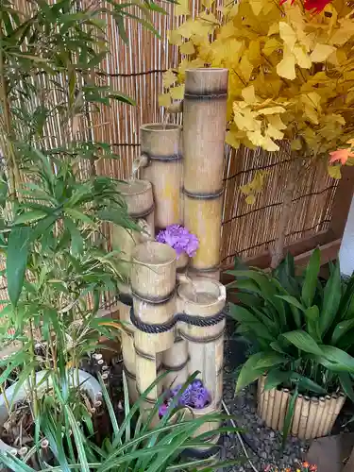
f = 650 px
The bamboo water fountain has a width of twenty-five centimetres.
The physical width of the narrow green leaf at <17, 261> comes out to three centimetres.
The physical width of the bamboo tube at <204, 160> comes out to nine centimetres.
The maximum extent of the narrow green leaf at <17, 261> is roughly fourteen centimetres.
